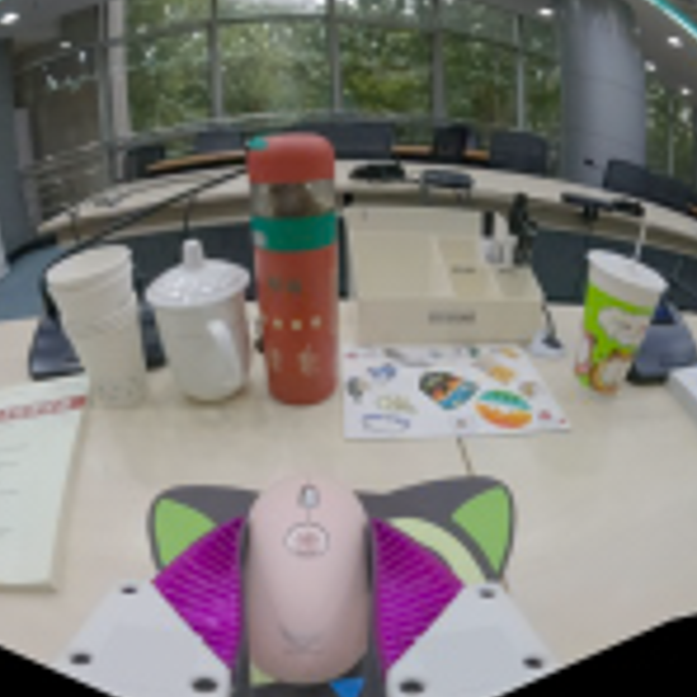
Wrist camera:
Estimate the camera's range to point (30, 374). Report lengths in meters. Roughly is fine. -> ~0.38 meters
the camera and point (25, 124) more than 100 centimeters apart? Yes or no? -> yes
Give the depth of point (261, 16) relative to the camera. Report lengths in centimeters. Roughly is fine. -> ~355 centimeters
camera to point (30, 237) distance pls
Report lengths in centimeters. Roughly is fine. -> ~385 centimeters
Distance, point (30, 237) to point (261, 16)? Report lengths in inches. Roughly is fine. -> ~154 inches
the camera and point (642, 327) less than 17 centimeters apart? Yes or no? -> no
